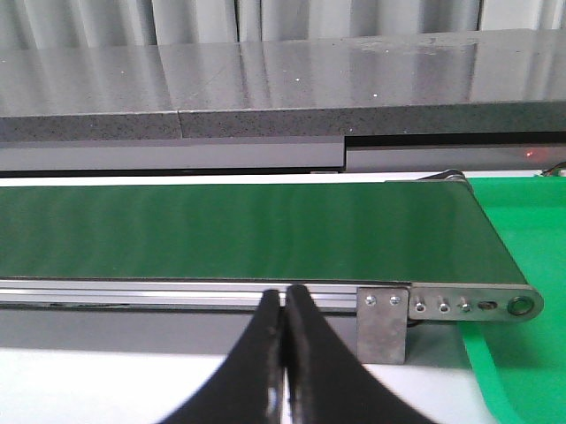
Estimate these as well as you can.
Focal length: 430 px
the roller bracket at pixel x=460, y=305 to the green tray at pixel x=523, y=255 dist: 18.1 cm.
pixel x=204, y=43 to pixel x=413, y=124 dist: 72.1 cm.
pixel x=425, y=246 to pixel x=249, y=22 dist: 93.5 cm.
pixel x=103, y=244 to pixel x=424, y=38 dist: 89.1 cm.
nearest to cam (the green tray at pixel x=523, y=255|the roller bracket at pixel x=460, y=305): The roller bracket.
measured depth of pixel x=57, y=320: 37.7 cm.
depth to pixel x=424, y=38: 99.2 cm.
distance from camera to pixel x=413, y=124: 55.2 cm.
